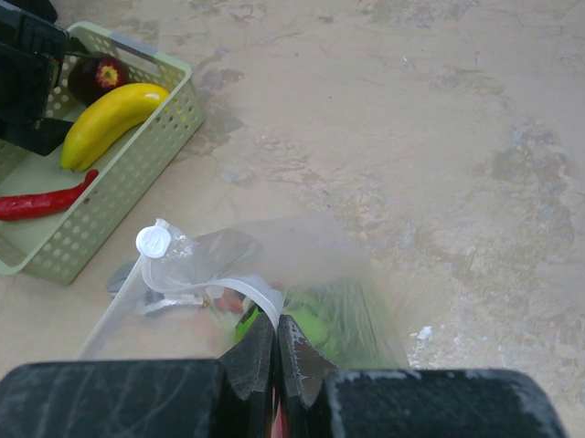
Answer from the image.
Checking point [450, 265] against point [21, 161], the one with less depth is point [450, 265].
Measured in 3D, the distance from point [450, 265] to point [21, 161] is 22.1 in.
From the lens, point [500, 31] is about 20.9 in away.
Of the two, point [445, 148] and point [438, 286], the farther is point [445, 148].
The depth of point [277, 110] is 20.4 in.
